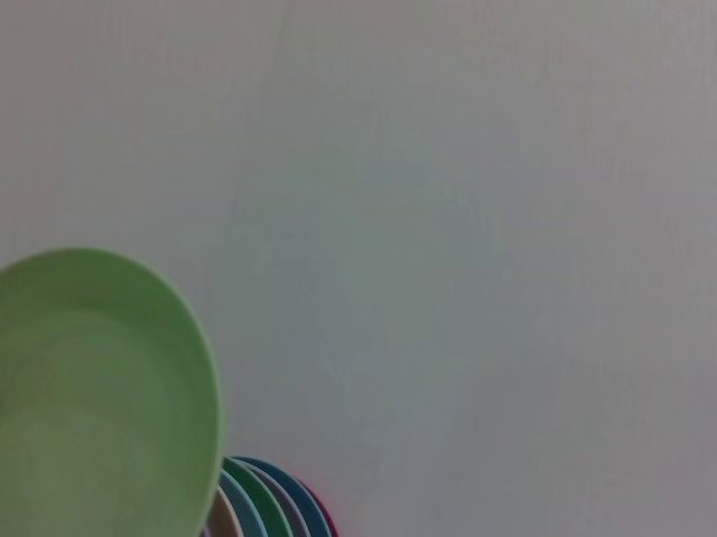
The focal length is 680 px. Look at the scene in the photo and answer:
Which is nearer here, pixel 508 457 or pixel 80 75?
pixel 508 457

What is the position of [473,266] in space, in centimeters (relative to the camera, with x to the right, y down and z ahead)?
(9.3, -0.3, 59.0)

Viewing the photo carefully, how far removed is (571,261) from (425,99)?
0.222m

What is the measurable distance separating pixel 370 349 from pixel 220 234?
0.206m

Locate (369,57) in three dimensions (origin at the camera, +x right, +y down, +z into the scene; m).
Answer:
(0.003, -0.221, 0.708)

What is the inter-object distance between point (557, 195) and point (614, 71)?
0.128 metres

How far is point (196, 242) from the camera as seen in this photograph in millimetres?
690

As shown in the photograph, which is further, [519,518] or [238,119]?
[238,119]

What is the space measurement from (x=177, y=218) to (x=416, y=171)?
25.2 cm

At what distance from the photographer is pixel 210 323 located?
657mm

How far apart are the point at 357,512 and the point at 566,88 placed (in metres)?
0.412

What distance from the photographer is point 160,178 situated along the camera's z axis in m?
0.715

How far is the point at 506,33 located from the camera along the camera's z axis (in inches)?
25.98

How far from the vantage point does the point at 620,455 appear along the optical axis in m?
0.502

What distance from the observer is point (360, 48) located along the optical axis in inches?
28.15

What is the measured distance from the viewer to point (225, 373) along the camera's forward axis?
636mm

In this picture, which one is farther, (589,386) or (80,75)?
(80,75)

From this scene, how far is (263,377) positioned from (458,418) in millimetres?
184

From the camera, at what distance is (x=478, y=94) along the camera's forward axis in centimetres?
64.9

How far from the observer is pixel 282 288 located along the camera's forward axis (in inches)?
25.47

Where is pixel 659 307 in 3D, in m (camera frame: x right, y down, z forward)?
(0.227, 0.029, 0.529)
